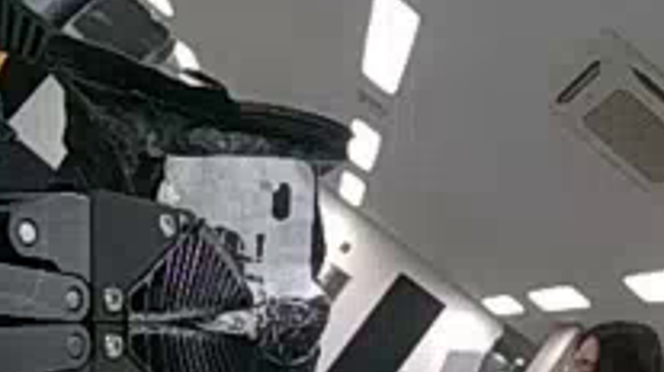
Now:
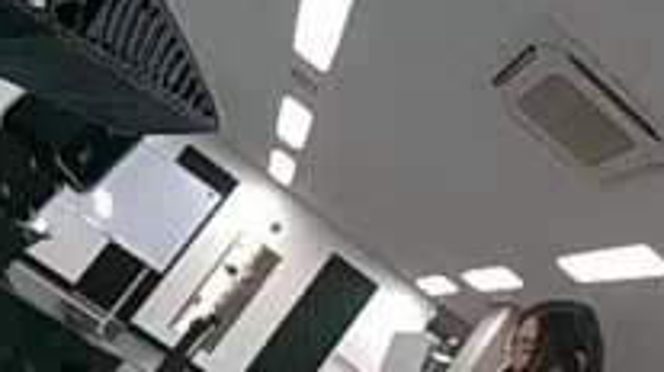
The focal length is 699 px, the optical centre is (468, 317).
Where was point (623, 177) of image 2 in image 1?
out of view
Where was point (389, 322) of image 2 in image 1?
[454, 341]
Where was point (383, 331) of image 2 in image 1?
[444, 350]
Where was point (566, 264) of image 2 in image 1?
[633, 283]
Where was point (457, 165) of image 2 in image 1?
[522, 184]
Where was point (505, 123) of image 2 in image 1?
[569, 141]
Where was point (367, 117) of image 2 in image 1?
[433, 138]
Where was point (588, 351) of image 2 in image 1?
out of view
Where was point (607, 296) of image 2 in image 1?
out of view
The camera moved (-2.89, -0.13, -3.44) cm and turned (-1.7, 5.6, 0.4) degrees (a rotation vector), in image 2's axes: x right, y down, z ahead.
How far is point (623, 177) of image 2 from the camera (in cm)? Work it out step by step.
In image 1: out of view, so can't triangulate
Estimated depth ≈ 363.2 cm
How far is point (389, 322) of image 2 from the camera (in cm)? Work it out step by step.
In image 1: (454, 341)
Lens distortion: small
With the camera's turn undone = (454, 341) rotated by (1.7, -5.6, -0.4) degrees = (385, 321)
Parallax in x = 385 - 389 = -4 px, too small to triangulate
Estimated depth ≈ 698.7 cm
